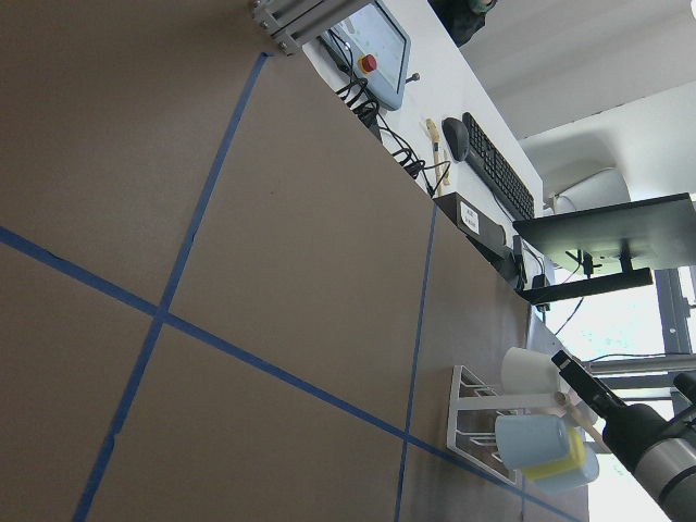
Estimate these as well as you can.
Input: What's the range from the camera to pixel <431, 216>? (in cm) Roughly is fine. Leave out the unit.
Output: 86
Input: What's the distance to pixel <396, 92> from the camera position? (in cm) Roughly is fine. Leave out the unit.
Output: 100
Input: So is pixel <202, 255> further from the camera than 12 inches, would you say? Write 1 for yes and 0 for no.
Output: 1
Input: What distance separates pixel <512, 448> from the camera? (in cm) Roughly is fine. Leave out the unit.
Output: 71
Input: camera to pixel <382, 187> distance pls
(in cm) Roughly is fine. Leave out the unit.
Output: 76
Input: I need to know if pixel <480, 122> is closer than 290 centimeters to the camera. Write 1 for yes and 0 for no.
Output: 1
